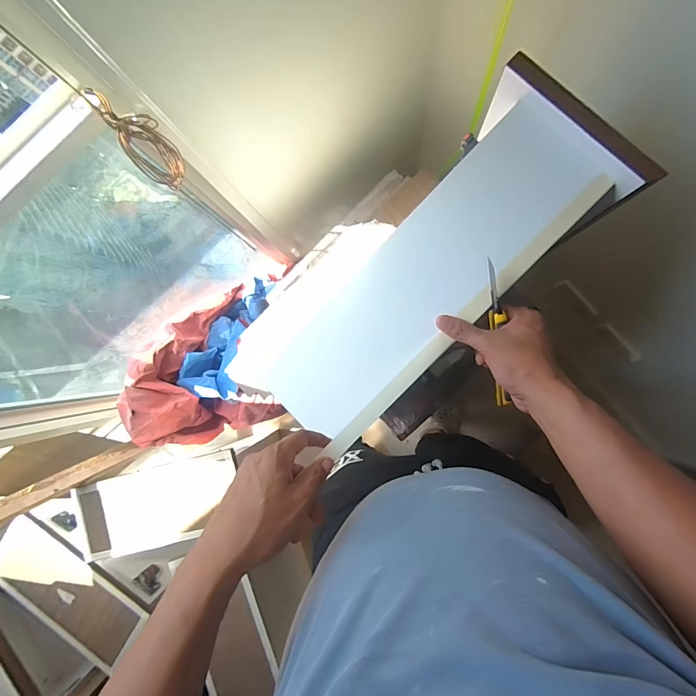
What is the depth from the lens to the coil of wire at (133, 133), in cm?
45.7
